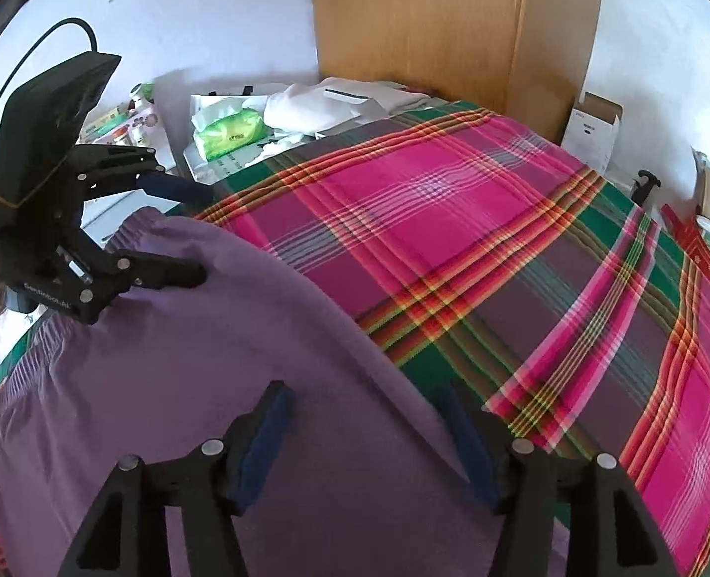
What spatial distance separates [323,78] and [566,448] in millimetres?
1347

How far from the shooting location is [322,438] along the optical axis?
10.6 cm

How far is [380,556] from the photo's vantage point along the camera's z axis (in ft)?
0.253

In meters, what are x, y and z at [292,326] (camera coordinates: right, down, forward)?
(-0.028, 0.017, 0.132)

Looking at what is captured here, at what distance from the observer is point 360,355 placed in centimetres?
11.8

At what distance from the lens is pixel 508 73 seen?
0.481 metres

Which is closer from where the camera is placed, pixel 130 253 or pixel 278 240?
pixel 130 253

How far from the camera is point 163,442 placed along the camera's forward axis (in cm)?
10.4

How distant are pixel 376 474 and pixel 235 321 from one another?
0.093 metres

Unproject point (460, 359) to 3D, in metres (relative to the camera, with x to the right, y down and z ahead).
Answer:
(0.047, 0.031, 0.129)

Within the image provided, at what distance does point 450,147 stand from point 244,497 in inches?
10.99

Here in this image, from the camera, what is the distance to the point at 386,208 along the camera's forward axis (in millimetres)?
191

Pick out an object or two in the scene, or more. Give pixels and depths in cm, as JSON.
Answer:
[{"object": "plaid bedspread", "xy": [470, 206], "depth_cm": 19.1}]

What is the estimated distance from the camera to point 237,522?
86mm

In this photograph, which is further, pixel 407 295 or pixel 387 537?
pixel 407 295

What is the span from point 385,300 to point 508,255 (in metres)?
0.081

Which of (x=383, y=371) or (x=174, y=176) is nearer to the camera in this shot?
(x=383, y=371)

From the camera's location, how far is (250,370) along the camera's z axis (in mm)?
125
